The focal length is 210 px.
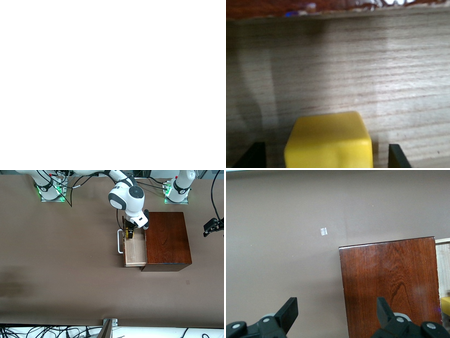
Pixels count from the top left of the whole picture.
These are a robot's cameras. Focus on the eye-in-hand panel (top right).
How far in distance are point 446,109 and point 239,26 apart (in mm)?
174

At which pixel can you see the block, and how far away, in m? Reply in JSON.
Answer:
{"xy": [328, 158], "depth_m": 0.121}

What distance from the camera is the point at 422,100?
17.0 centimetres

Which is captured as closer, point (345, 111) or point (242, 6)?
point (242, 6)

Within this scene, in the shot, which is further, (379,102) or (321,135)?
(379,102)

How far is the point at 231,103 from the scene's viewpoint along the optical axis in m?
0.160

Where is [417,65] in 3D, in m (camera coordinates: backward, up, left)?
(-0.164, 0.015, -0.063)

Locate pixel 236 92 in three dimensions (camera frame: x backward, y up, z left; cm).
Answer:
(-15.8, -0.6, 7.5)

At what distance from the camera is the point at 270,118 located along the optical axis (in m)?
0.164

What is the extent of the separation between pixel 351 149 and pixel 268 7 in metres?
0.087

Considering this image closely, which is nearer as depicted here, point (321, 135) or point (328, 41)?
point (321, 135)

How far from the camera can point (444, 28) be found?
159 mm

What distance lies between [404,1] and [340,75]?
3.77 inches

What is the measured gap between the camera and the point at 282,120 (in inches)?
6.50

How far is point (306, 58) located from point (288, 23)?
0.029 metres

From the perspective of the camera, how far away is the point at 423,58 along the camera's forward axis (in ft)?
0.535

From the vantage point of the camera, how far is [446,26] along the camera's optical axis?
0.522ft

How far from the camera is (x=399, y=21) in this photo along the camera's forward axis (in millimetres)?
156
